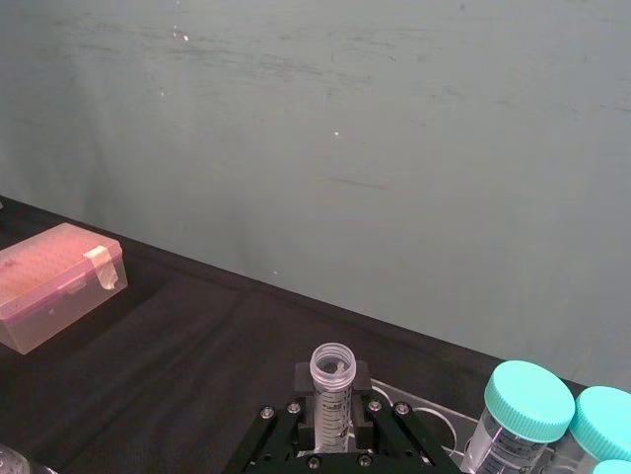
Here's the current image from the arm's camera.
the depth at the spot at pixel (304, 174)?
[1] 0.071 meters
[2] 0.730 meters
[3] 0.154 meters
[4] 0.335 meters
[2] 0.730 meters
the depth at the spot at pixel (235, 233)?
[1] 0.877 meters
[2] 0.185 meters
[3] 0.403 meters
[1] 0.877 meters
the depth at the spot at pixel (80, 384)?
[1] 0.522 meters
[2] 0.307 meters
[2] 0.307 meters
the depth at the spot at pixel (171, 410)?
[1] 0.194 meters
[2] 0.085 meters
[3] 0.293 meters
[4] 0.128 meters
[3] 0.293 meters
the depth at the spot at pixel (235, 409)?
[1] 0.584 meters
[2] 0.821 meters
[3] 0.416 meters
[4] 0.296 meters
[4] 0.296 meters
the depth at the spot at pixel (237, 129)?
[1] 0.381 meters
[2] 0.742 meters
[2] 0.742 meters
Depth estimate for the spot at pixel (80, 266), please.
[1] 0.350 meters
[2] 0.178 meters
[3] 0.688 meters
[4] 0.091 meters
[1] 0.350 meters
